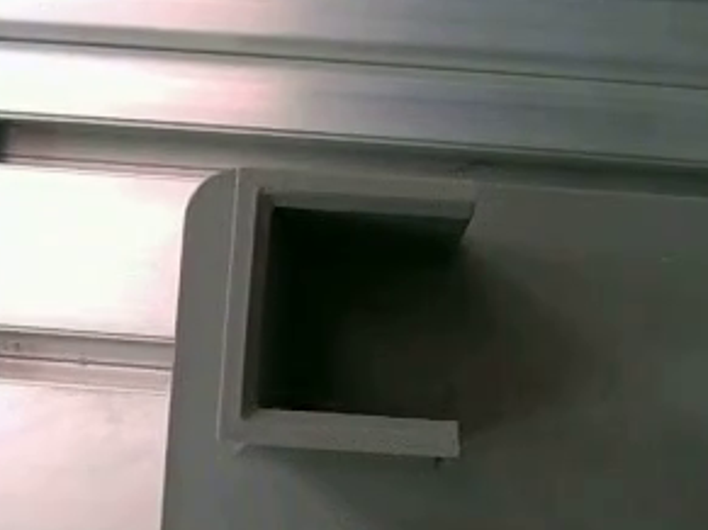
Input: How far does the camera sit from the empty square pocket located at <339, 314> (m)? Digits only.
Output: 0.171
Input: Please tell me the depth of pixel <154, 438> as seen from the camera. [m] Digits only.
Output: 0.175
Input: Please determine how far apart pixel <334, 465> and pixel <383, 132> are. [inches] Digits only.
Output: 2.5
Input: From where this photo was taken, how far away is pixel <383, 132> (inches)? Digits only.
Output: 7.2
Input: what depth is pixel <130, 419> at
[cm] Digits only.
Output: 17.5
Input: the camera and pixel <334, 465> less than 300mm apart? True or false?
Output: true
